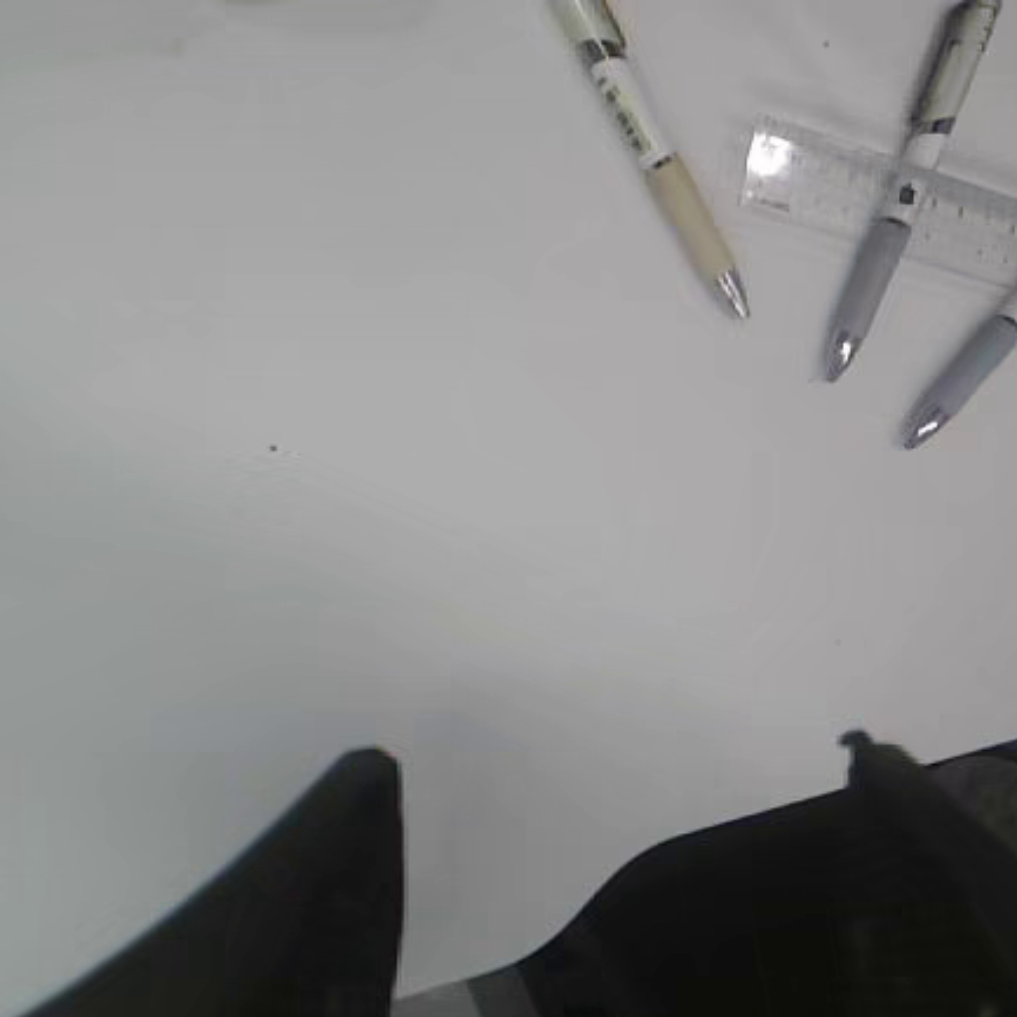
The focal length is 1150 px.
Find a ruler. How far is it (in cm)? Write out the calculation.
Location: (806, 177)
Edge pixels: (945, 267), (971, 184)
Size in the image = sqrt((971 - 945)^2 + (267 - 184)^2) = 87 px
Real size: about 2.8 cm
Distance from the camera = focal length * real size / size in the image = 1150 * 2.8 / 87 = 37.0 cm
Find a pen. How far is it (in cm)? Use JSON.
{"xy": [640, 128], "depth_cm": 35.1}
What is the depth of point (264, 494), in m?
0.34
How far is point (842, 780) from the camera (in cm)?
39.2
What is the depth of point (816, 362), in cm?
38.2
